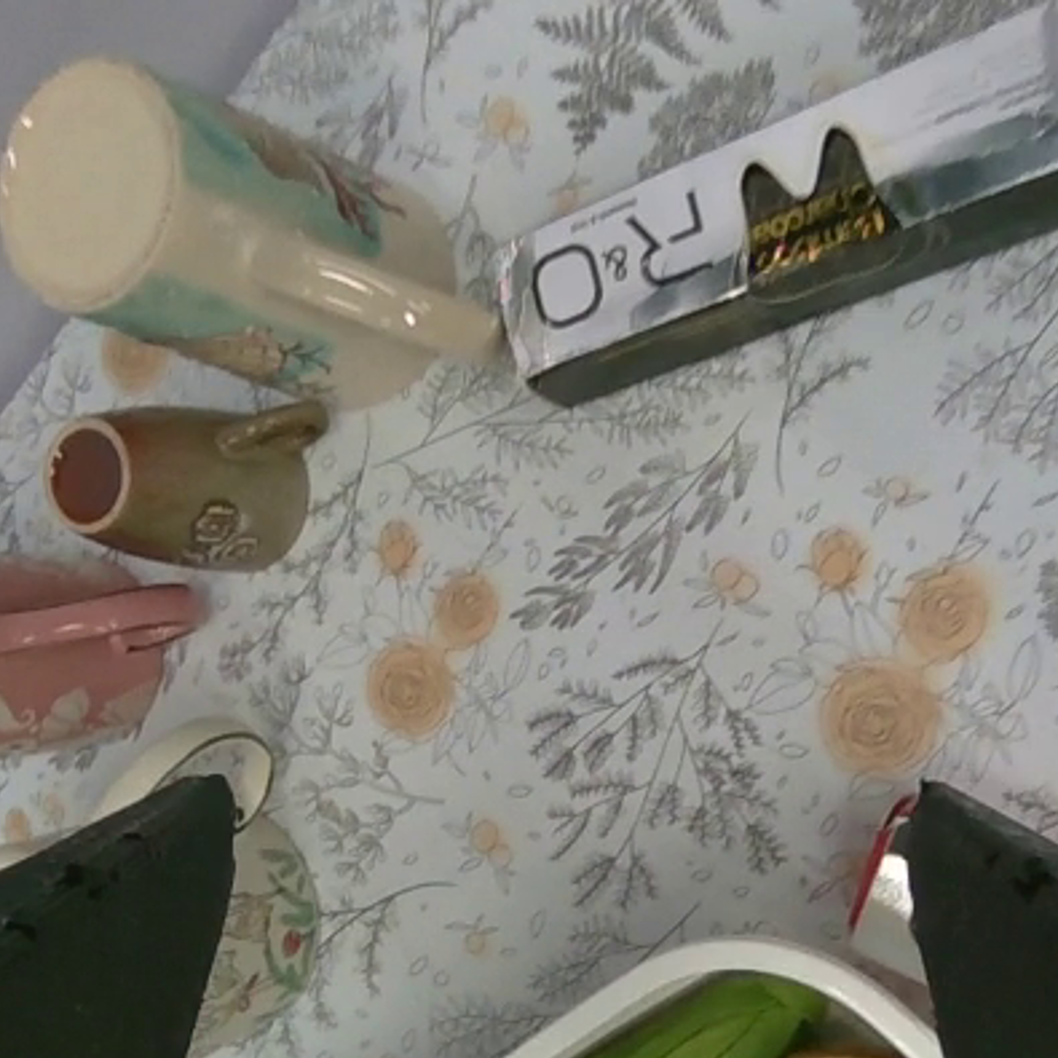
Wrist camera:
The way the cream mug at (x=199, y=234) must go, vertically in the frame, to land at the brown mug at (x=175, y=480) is down.
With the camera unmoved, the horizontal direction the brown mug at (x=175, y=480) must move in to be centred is right.
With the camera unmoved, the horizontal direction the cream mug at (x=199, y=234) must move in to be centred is right.
